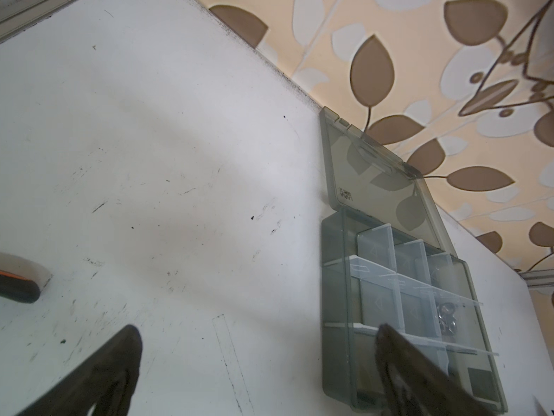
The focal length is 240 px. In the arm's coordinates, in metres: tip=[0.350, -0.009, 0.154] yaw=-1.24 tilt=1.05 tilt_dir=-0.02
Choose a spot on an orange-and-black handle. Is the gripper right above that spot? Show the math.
Orange-and-black handle: at (12, 287)
Spot straight below the gripper: (174, 337)
Error right in the image ≈ -0.112 m
Error up in the image ≈ 0.027 m
Image right, in the arm's axes = (cos(yaw), sin(yaw)) = (cos(-1.24), sin(-1.24)) = (0.325, -0.946)
Image up, in the arm's axes = (-sin(yaw), cos(yaw)) = (0.946, 0.325)
Move = error right × image right + error up × image up = -0.112 × (0.325, -0.946) + 0.027 × (0.946, 0.325) = (-0.011, 0.115) m
Goal = tip + move = (0.350, -0.009) + (-0.011, 0.115) = (0.339, 0.106) m
Distance to move = √((-0.011)² + 0.115²) = 0.116 m
Lined up (within 0.02 m)? 0.116 ≥ 0.02, so no
